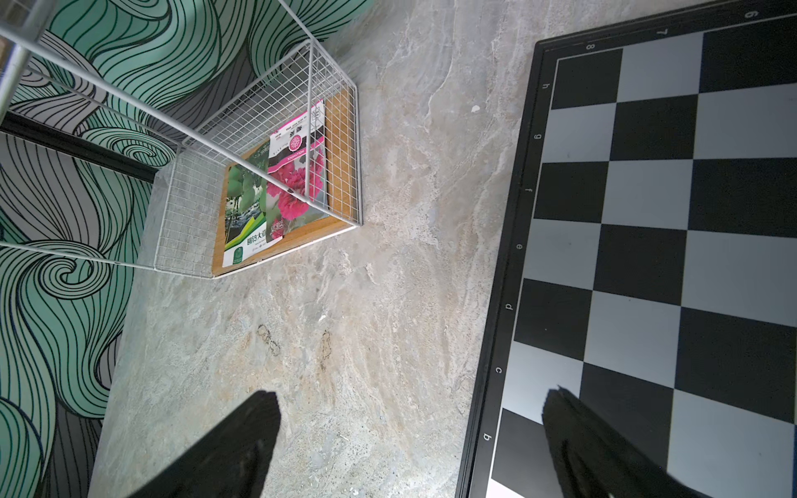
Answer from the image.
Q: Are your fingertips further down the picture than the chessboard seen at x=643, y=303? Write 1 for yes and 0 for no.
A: 1
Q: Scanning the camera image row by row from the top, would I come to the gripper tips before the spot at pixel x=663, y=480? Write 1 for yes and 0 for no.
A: 1
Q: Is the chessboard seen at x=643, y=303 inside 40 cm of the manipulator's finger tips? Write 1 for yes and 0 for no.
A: 1
